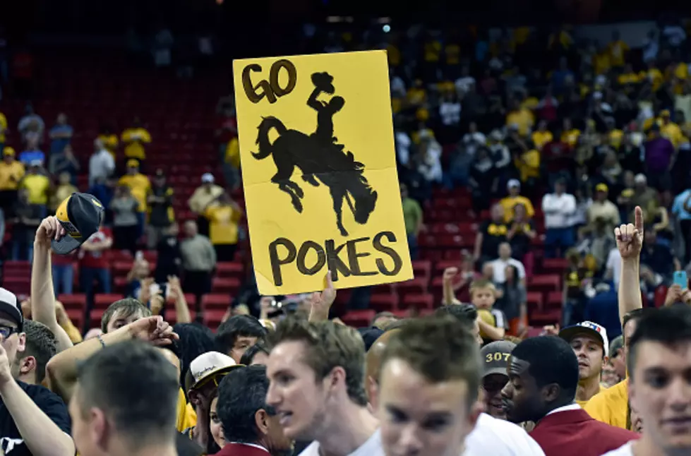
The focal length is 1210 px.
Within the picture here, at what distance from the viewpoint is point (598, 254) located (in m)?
17.0

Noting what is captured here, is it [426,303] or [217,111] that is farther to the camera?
[217,111]

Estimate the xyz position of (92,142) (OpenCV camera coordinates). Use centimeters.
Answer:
(-479, -162, 2288)

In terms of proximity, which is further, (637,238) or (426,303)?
(426,303)

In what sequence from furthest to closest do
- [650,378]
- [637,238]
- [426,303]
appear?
1. [426,303]
2. [637,238]
3. [650,378]

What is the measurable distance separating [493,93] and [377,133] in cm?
1645

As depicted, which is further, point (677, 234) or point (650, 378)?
point (677, 234)

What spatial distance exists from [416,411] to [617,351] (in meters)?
4.17

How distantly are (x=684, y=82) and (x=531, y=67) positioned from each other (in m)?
3.71

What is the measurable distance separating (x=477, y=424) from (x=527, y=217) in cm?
1402

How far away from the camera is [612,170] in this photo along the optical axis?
63.1 feet

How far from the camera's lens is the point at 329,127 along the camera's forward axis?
714 cm

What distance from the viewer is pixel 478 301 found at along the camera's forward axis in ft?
34.7

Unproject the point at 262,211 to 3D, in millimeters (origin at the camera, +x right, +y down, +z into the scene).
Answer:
(-473, -94, 6875)

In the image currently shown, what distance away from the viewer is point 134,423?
129 inches

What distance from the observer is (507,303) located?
15.6m

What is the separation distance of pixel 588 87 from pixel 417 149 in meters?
4.42

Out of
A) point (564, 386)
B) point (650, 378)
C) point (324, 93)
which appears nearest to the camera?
point (650, 378)

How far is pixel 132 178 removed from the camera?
61.8 feet

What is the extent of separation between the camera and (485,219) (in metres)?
19.2

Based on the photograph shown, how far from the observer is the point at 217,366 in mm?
5406

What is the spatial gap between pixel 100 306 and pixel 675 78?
11585 millimetres

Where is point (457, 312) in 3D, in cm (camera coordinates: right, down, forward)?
(56, 42, 604)
